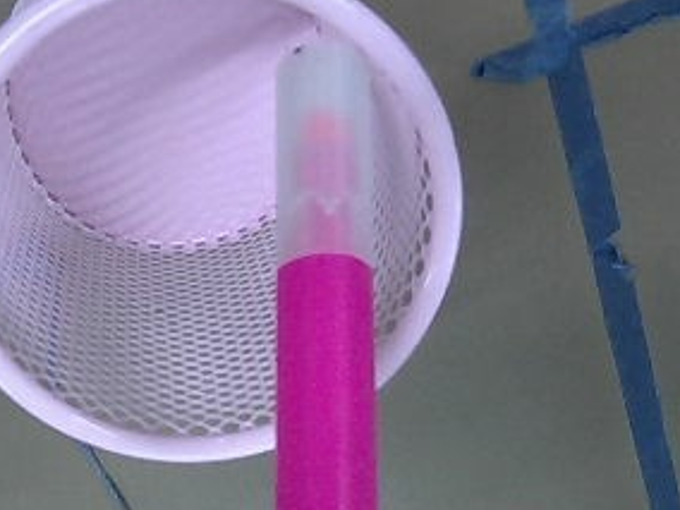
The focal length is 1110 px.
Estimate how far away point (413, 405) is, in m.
0.323
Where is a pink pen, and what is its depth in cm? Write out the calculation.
Position in the image: (326, 393)
Endpoints: (275, 488), (373, 486)
Size in pixels = sqrt((373 - 275)^2 + (488 - 486)^2) = 98 px
True size: about 1.4 cm
Depth = focal length * true size / size in pixels = 1110 * 1.4 / 98 = 15.9 cm
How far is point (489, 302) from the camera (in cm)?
31.0
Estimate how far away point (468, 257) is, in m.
0.302
